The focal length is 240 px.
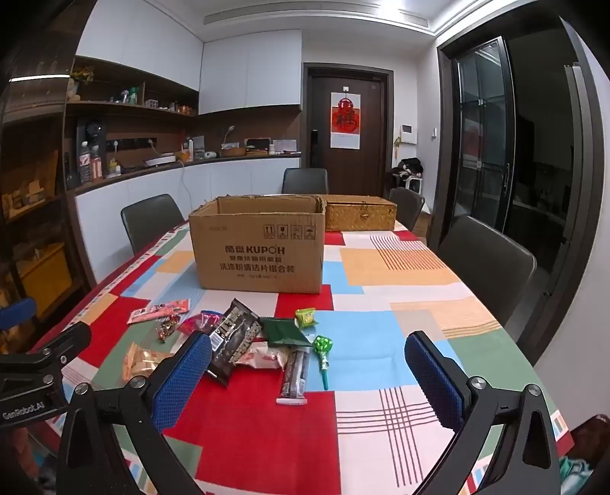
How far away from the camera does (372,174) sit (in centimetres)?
251.4

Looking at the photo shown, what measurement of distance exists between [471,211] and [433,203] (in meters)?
0.461

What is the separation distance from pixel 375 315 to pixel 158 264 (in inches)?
20.54

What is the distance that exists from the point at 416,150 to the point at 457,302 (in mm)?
2364

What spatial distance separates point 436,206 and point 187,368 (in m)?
2.217

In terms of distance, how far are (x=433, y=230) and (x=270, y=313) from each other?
6.744ft

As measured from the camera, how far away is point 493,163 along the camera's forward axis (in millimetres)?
1104

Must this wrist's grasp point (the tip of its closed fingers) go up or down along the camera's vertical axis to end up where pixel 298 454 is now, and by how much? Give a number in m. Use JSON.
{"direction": "down", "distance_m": 0.146}

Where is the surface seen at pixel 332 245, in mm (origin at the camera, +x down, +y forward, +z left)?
(-45, 633, -65)

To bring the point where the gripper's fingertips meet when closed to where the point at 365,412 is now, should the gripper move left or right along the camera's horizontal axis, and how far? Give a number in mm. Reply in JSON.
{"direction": "right", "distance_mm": 60}

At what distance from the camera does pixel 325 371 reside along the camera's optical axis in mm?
262

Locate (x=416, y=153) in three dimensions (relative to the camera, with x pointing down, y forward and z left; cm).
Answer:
(-119.0, 217.3, -117.5)

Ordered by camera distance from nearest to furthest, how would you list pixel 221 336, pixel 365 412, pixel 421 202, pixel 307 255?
pixel 365 412
pixel 221 336
pixel 307 255
pixel 421 202

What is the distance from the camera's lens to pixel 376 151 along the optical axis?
2390 millimetres

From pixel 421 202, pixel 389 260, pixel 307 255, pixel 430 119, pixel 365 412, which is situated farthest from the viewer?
pixel 430 119

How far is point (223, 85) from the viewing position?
5.465 feet

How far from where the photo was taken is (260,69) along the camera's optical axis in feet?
5.282

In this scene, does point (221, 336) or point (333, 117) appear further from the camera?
point (333, 117)

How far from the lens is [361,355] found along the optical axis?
0.950 feet

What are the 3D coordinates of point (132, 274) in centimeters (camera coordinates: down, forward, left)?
(3.0, 46.1, 43.5)

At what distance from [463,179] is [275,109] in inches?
72.39

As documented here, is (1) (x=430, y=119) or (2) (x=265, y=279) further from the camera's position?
(1) (x=430, y=119)

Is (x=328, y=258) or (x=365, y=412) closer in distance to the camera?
(x=365, y=412)

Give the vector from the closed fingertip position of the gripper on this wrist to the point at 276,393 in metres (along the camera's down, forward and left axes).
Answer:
(0.113, 0.106, 0.037)

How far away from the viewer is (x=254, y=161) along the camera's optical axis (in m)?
2.022

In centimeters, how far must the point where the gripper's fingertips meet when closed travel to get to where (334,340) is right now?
20.3

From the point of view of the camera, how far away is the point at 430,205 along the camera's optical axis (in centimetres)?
196.2
